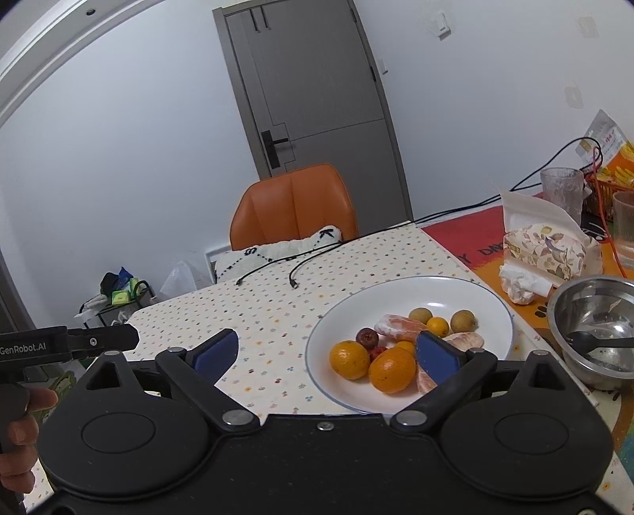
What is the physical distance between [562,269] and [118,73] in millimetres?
2364

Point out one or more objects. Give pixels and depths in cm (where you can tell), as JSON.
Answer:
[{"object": "white plate", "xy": [491, 300], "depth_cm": 27.7}, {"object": "small yellow-orange fruit", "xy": [438, 325]}, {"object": "flowered tablecloth", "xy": [269, 312], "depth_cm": 46.6}]

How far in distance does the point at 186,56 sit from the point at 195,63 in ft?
0.31

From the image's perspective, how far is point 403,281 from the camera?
14.44 inches

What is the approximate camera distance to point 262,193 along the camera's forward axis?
1070mm

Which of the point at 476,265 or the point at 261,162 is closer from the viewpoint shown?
the point at 476,265

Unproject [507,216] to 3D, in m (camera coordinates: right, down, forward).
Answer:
(0.257, -0.064, 0.360)

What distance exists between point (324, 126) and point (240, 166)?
572 mm

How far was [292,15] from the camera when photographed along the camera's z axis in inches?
54.45

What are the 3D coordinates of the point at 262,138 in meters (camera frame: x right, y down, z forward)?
(-0.383, -0.747, 1.652)

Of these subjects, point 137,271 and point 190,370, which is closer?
point 190,370

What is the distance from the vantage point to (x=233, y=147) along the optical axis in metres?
1.66

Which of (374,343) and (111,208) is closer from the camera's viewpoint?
(374,343)

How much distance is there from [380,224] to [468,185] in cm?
83.7

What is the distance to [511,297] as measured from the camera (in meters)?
0.31

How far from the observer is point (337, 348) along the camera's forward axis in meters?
0.28

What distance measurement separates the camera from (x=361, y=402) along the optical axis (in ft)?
0.78

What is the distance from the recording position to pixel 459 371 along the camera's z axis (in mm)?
75
